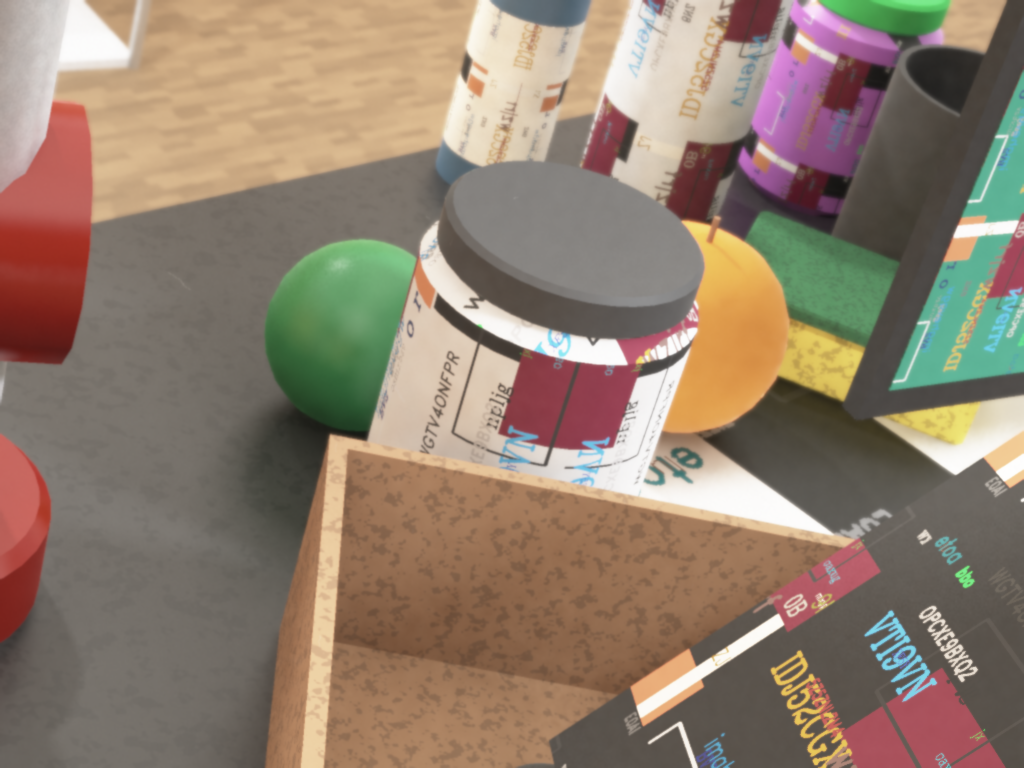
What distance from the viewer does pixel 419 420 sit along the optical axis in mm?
682

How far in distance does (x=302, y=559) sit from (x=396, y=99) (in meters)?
1.77

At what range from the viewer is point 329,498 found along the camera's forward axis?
62.9cm

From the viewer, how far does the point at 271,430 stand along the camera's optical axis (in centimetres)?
78.0

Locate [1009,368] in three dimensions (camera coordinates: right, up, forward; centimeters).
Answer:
(16.7, 0.5, 75.4)

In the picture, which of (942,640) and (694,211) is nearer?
(942,640)

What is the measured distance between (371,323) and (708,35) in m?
0.25

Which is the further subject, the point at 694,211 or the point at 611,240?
the point at 694,211

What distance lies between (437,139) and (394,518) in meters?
1.70

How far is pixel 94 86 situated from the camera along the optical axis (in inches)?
88.43

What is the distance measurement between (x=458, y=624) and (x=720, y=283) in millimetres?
181

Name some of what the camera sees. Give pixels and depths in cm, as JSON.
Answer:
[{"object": "jar", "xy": [543, 327], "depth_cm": 65.3}]

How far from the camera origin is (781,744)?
52.1 centimetres

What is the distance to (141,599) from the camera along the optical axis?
0.69 meters

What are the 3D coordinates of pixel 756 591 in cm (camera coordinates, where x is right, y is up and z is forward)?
(7.4, -6.3, 68.3)

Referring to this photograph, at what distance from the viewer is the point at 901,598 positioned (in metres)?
0.54

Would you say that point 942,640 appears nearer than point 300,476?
Yes

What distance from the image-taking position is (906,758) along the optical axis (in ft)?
1.59
